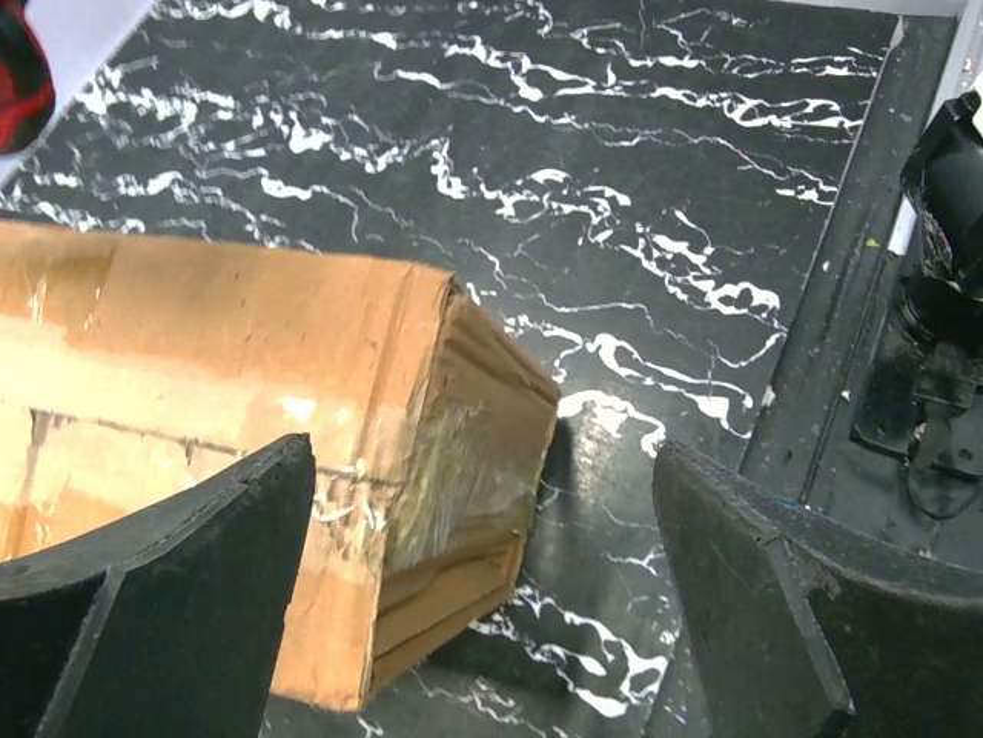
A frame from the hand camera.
Starting from the middle of the photo, should the arm slide right or left to avoid the box @ 85,362? -> right
When adding a border on one side to centre the box @ 85,362, which side is left without a border, left or right? -> right
